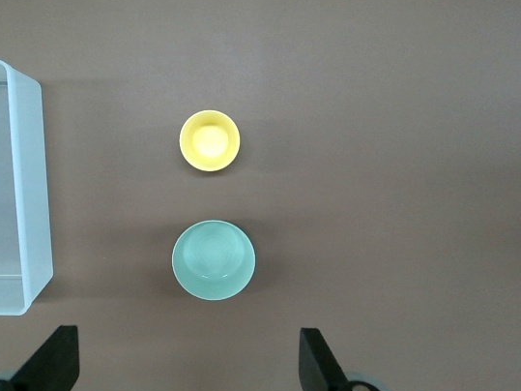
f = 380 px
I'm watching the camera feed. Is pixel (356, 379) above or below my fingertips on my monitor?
below
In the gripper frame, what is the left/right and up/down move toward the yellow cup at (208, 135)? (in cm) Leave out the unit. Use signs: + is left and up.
[+0, +11]
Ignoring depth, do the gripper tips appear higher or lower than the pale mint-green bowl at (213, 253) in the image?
lower
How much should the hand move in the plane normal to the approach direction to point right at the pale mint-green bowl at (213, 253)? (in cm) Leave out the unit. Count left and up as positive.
[-1, -7]
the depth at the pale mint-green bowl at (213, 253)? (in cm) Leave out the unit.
58
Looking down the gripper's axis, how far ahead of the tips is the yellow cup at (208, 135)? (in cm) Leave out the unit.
39
